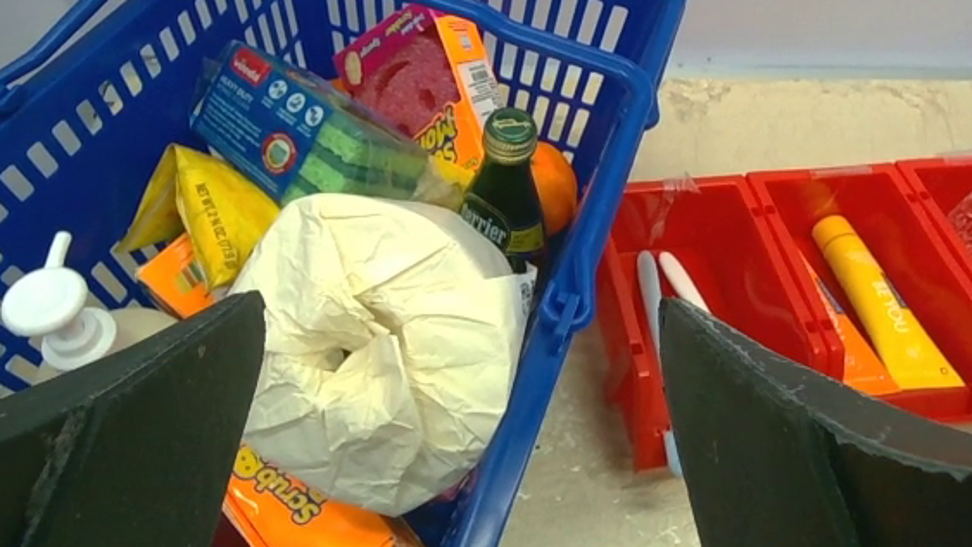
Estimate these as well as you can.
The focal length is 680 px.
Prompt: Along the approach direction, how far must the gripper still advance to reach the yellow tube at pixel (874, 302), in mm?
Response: 175 millimetres

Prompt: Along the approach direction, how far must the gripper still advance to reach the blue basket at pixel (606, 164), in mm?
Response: 130 millimetres

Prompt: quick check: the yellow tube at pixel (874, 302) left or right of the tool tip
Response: right

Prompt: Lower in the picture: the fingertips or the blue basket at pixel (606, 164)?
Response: the fingertips

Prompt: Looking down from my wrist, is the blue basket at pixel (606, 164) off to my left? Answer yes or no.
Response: no

